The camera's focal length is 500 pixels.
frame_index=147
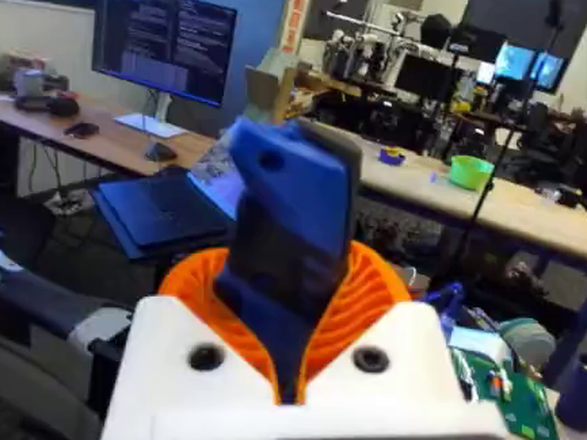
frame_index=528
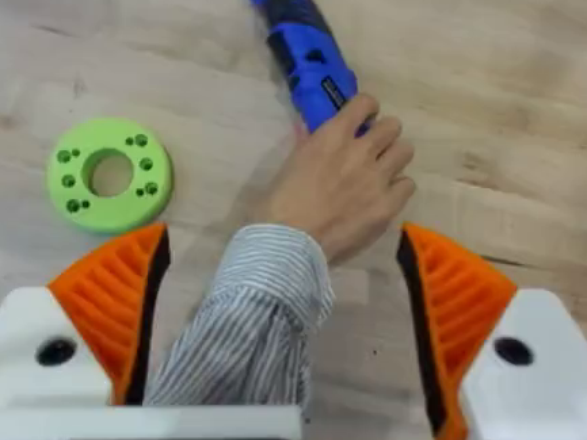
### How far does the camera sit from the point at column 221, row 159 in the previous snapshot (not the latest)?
1.32 metres.

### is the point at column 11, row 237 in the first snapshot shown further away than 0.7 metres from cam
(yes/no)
Yes.

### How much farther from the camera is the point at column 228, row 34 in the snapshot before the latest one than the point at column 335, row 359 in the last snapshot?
1.36 metres.

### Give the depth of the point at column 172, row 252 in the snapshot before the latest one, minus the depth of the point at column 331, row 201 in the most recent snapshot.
0.68 metres.

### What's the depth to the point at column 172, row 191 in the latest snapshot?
0.40 metres.

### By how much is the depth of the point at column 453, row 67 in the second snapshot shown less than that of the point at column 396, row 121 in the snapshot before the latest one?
2.48 metres.

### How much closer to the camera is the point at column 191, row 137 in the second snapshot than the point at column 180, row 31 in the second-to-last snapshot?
1.47 metres.

